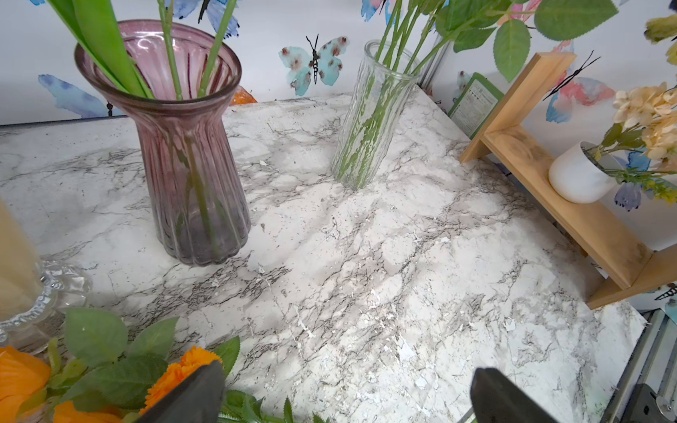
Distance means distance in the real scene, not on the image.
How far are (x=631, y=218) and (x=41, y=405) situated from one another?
0.886 m

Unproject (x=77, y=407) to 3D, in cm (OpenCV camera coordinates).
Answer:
(-20.6, 14.5, 21.0)

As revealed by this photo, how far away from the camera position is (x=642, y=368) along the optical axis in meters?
0.421

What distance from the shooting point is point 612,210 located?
53.6 centimetres

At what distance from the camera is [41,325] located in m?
0.258

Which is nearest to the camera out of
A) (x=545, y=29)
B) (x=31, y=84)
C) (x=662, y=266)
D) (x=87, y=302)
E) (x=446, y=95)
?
(x=545, y=29)

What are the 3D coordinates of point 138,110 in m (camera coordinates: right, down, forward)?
(-0.129, -0.060, 0.181)

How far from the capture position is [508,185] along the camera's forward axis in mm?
610

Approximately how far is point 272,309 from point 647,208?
69.9cm

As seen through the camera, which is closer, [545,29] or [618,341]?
[545,29]

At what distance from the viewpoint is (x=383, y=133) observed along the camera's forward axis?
1.300ft

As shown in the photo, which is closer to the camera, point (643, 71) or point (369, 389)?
point (369, 389)

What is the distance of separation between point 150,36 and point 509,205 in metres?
0.633

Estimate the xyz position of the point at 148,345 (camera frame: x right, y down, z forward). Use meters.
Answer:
(-0.179, 0.118, 0.253)

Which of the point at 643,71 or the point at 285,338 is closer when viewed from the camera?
the point at 285,338

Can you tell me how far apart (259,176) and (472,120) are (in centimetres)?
58.9

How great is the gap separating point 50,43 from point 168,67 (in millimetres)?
292

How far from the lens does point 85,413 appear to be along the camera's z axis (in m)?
0.210

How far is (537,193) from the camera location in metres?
0.492

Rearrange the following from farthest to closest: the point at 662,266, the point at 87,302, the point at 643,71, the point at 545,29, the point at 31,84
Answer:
the point at 643,71, the point at 662,266, the point at 31,84, the point at 87,302, the point at 545,29

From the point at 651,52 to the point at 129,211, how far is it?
842mm

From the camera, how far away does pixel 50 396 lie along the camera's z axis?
226 mm

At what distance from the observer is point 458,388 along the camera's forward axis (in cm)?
32.7
